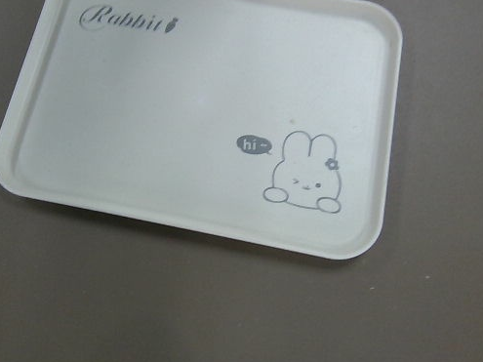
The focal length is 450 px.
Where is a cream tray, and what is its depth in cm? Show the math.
Location: (184, 111)
Edges: (22, 64), (391, 139)
Size in the image = √((391 − 22)² + (139 − 64)²) = 377 px
Physical size ≈ 31.4 cm
Depth = focal length × physical size / size in the image = 450 × 31.4 / 377 = 37.5 cm
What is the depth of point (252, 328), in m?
0.330
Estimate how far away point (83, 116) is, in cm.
37.9
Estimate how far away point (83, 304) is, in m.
0.339
